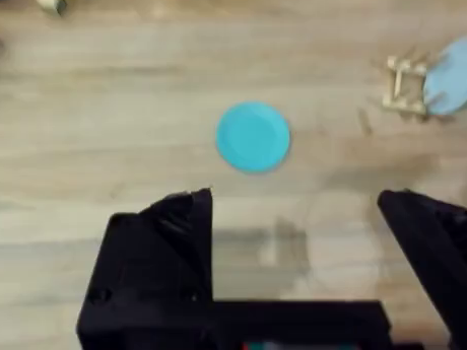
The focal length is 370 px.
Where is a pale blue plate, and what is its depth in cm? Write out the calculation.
Position in the image: (252, 128)
Edge pixels: (216, 136), (289, 136)
Apparent size = 289 - 216 = 73 px
Real size ≈ 11.5 cm
Depth = focal length * real size / apparent size = 370 * 11.5 / 73 = 58.3 cm
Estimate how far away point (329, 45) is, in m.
0.62
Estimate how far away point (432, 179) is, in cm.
58.3
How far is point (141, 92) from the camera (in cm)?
59.6
